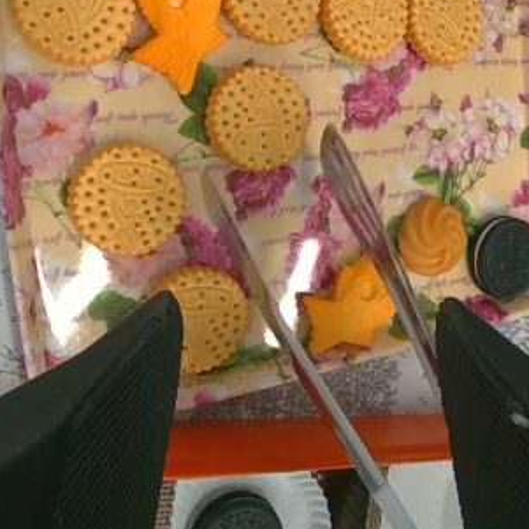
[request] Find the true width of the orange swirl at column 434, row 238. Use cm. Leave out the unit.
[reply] 3.7
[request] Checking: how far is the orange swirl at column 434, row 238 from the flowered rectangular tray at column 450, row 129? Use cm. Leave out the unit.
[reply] 6.2
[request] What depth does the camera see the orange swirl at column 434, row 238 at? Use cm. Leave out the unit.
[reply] 39.3
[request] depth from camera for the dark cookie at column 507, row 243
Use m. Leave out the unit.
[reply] 0.421
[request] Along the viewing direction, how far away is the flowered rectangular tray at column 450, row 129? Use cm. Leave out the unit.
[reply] 40.9
